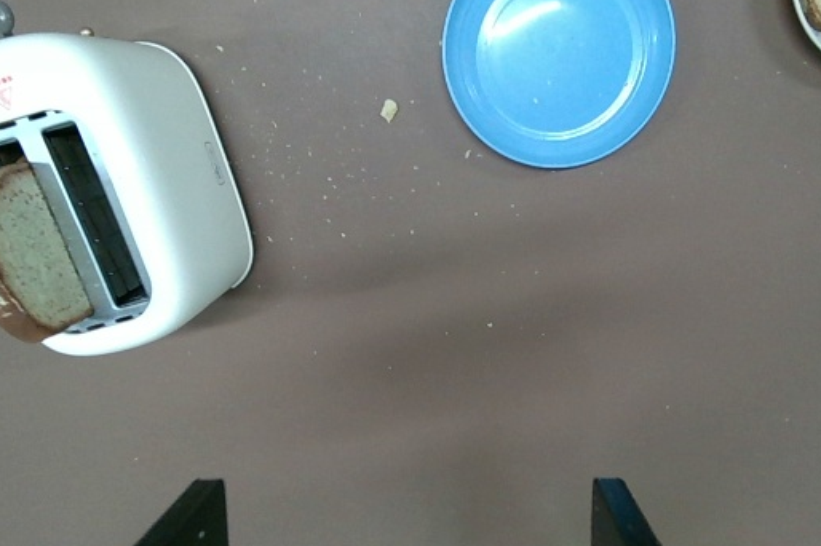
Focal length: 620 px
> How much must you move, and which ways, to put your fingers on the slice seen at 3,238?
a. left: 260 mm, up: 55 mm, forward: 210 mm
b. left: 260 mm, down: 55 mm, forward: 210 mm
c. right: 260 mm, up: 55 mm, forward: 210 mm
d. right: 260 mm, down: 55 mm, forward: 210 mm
a.
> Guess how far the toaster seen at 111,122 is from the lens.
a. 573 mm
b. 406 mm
b.
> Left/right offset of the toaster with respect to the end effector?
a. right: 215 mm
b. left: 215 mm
b.
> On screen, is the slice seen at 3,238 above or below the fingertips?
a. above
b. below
a.
